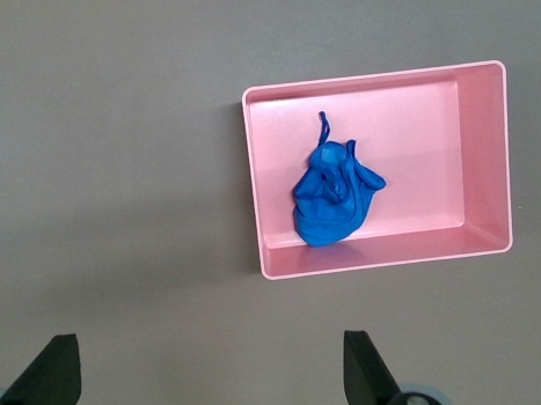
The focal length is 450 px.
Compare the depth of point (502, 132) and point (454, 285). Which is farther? Point (454, 285)
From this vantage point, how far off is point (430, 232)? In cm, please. 67.2 centimeters
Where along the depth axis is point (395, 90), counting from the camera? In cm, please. 63.5 centimeters
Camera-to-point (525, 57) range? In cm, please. 64.4 centimeters
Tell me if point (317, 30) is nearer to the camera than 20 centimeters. Nope
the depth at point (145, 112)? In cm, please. 62.0 centimeters
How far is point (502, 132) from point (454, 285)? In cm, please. 25.1 centimeters
